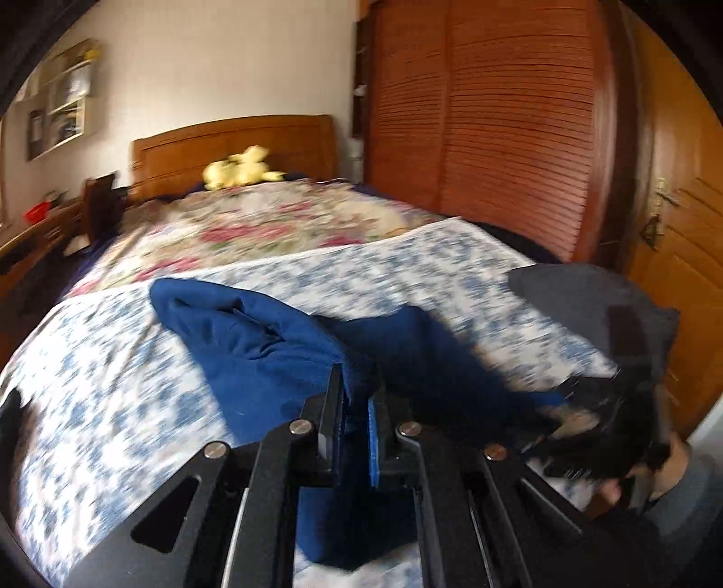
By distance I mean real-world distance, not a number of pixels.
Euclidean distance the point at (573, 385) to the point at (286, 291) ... 52.5cm
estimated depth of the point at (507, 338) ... 43.3cm
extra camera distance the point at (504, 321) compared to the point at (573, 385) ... 24.8cm
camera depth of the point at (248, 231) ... 94.3cm
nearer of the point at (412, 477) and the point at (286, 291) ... the point at (412, 477)
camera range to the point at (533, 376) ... 34.0cm
